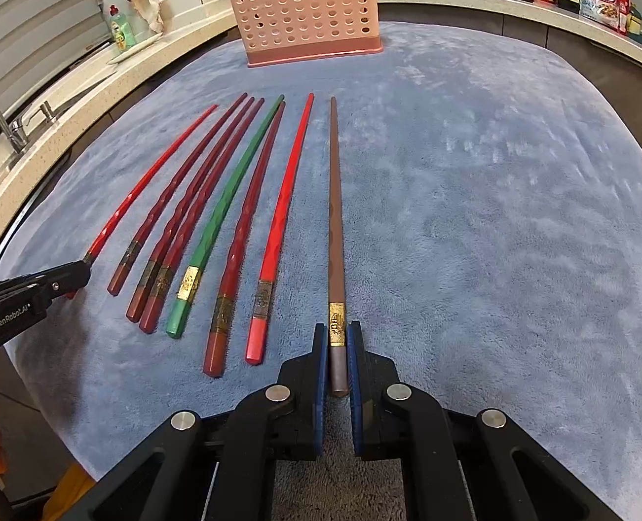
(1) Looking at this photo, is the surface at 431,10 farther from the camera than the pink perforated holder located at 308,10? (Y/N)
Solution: Y
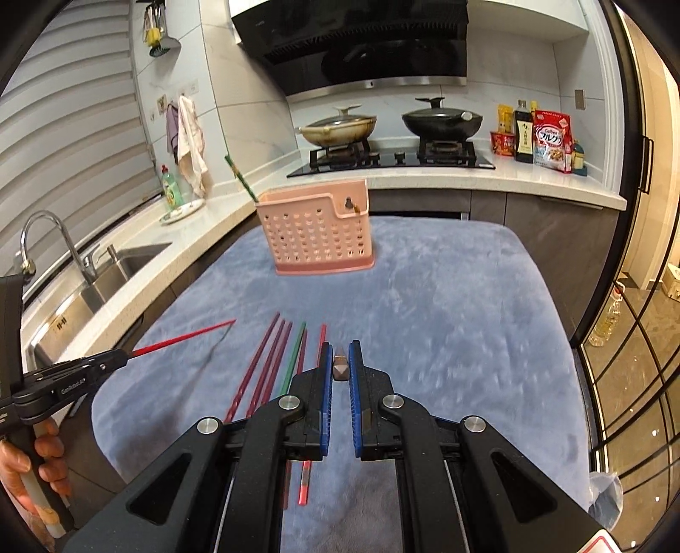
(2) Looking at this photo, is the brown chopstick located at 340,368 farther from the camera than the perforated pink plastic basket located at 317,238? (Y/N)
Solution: N
